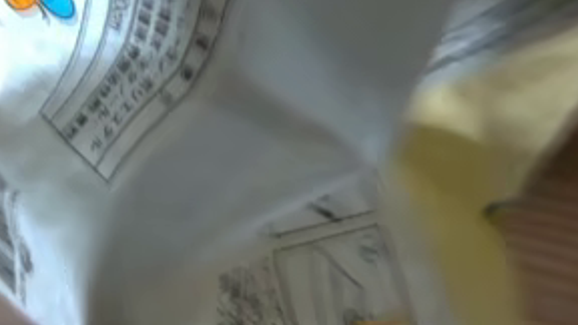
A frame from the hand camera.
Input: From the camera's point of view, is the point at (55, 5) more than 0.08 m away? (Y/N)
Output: Y
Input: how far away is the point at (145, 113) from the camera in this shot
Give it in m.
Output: 0.13 m
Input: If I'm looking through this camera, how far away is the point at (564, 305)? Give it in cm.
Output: 16 cm
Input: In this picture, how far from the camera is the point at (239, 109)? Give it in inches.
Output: 5 in
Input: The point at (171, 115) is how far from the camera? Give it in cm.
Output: 13 cm
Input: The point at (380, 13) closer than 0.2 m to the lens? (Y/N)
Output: Y
